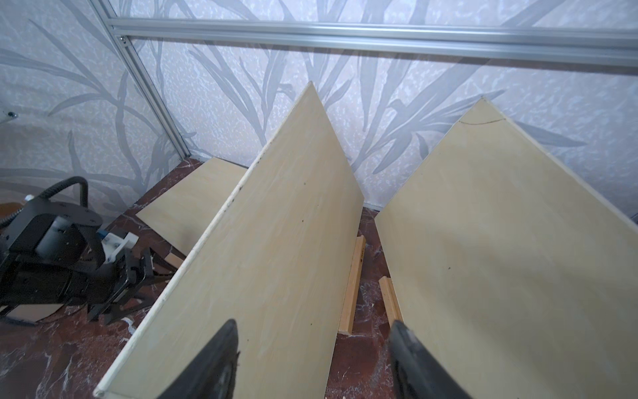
<question>remaining end effector advance to the thin plywood board seen at (510,250)?
[A] 8.0 cm [B] 4.2 cm [C] 15.3 cm [D] 2.2 cm</question>
<answer>[C] 15.3 cm</answer>
<question>remaining end effector advance to the narrow wooden strip seen at (346,320)?
[A] 52.2 cm [B] 34.5 cm [C] 15.1 cm [D] 22.8 cm</question>
<answer>[D] 22.8 cm</answer>
<question>Relative to where the hand is now, is the thin plywood board seen at (510,250) left or right?
[A] right [B] left</question>
<answer>[A] right</answer>
